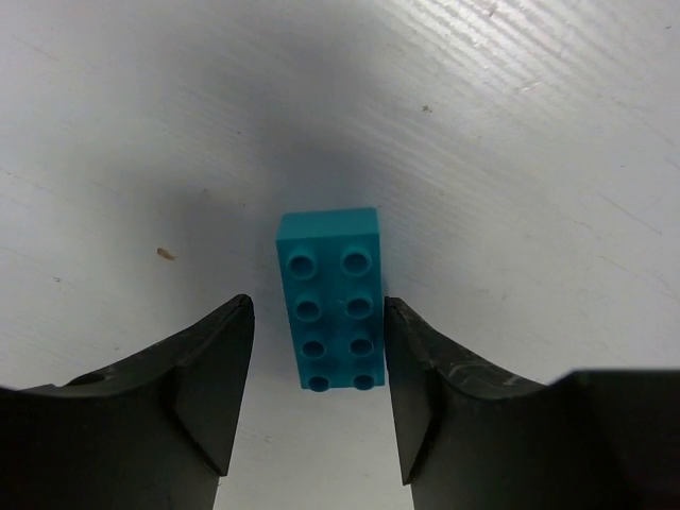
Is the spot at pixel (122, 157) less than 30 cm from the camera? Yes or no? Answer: yes
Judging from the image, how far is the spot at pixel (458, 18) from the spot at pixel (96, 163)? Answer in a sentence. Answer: Taking depth into account, the spot at pixel (458, 18) and the spot at pixel (96, 163) are 11.8 cm apart.
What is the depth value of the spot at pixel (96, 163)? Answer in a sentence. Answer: The distance from the camera to the spot at pixel (96, 163) is 13.4 cm.
